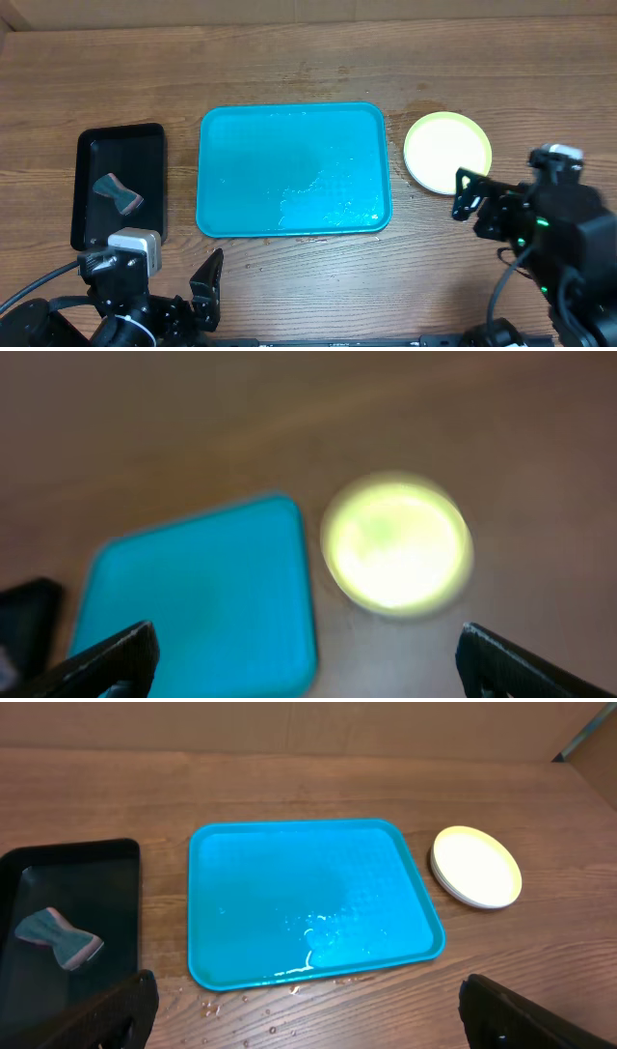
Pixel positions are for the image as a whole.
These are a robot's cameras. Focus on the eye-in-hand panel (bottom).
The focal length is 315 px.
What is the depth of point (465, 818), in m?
0.73
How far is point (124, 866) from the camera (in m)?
0.51
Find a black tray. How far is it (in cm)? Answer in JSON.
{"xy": [92, 885], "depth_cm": 48.7}
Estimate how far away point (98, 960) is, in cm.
42.9
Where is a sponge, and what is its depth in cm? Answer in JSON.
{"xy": [58, 941], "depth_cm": 41.2}
